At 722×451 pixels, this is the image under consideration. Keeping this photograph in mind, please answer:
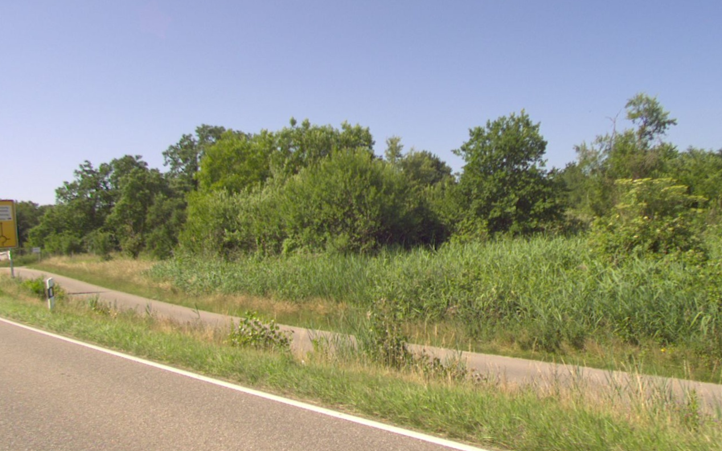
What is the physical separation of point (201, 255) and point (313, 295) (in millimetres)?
14514

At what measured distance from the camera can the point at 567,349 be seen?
1361 centimetres

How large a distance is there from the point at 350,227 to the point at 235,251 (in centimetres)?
803

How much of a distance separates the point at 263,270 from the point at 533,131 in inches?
648

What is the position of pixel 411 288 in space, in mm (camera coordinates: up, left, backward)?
(-1955, -1613, -17998)

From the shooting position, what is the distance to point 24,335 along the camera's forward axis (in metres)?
10.4

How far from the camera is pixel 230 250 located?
33.6m

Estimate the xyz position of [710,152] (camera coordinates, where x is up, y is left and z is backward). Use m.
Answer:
(5.39, -26.77, -43.18)

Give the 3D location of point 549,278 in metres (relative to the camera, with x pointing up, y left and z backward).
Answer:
(-1.76, -6.42, -19.19)

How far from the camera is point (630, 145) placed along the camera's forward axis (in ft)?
101

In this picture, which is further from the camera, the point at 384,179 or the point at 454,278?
the point at 384,179

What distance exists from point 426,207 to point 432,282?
13.5 m

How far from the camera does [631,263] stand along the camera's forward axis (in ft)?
52.0

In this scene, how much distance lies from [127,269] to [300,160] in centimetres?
1659

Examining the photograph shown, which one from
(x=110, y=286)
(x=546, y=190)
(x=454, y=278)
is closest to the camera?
(x=454, y=278)

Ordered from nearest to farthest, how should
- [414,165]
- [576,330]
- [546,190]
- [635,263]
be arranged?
[576,330] → [635,263] → [546,190] → [414,165]

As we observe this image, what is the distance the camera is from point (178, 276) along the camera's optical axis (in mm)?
30729

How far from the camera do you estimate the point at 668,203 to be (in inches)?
668

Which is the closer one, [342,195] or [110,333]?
[110,333]

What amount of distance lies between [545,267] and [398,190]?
14156 mm

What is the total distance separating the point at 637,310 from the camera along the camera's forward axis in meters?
13.1

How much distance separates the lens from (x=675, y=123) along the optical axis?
3096cm

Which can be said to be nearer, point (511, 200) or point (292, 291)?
point (292, 291)
